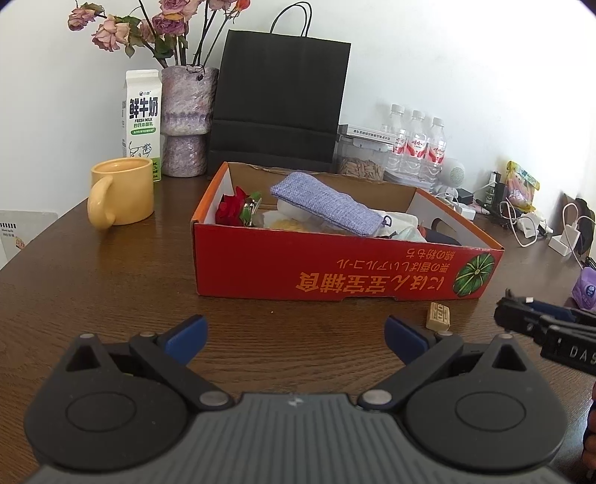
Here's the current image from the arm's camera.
What is the depth value of the spot at pixel (343, 256) (centimeters)?
The camera is 22.6cm from the spot at pixel (343, 256).

Tell me: the spot at pixel (285, 52) or the spot at pixel (465, 61), which is nearer the camera?
Should be the spot at pixel (285, 52).

Need to know how much deeper the spot at pixel (368, 194) is than the spot at pixel (501, 306). Measure in centimeters.
Estimated 25.9cm.

